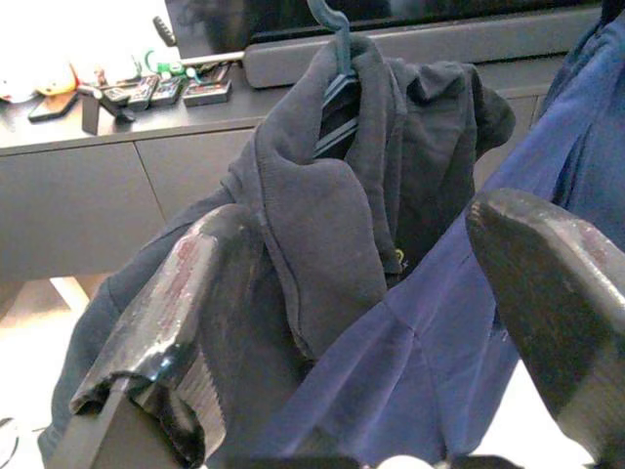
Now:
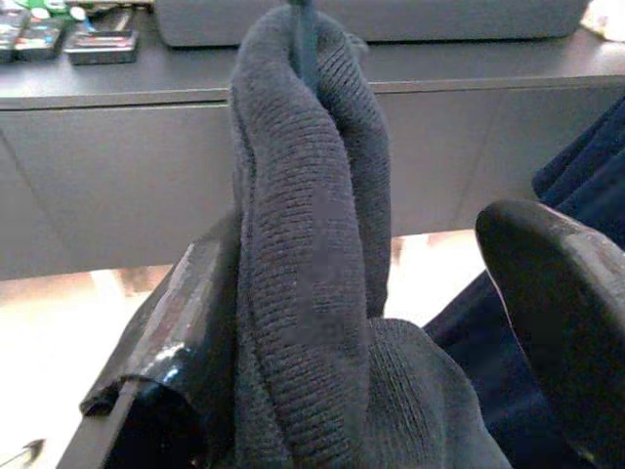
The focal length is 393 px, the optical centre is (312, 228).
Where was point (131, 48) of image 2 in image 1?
[226, 91]
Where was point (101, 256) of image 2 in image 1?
hidden
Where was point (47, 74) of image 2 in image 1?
[170, 115]
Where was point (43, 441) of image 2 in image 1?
hidden
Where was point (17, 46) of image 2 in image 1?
[152, 98]
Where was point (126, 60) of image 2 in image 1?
[222, 100]
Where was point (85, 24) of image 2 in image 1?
[195, 79]
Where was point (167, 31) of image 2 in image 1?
[252, 78]
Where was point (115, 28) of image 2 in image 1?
[216, 79]
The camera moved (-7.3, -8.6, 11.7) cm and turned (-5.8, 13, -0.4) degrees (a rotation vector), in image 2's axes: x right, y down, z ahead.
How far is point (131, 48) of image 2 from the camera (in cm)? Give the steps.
Match in image 1: (226, 91)
Lens distortion: small
Without the rotation = (226, 91) rotated by (5.8, -13, 0.4) degrees = (121, 30)
Shift in y = 30 - 48 = -18 px
Pixels from centre = 30 - 228 = -198 px
Depth = (focal length · move down - pixels from centre · move ahead) / shift = (393 · (-8.6) - (-198) · 11.7) / (-18) = (-3379.8 - (-2316.6)) / (-18) = -1063.2 / (-18) = 59.1 cm
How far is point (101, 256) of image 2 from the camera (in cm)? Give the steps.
Match in image 1: hidden, so can't triangulate
Depth by eye ≈ 69.4 cm
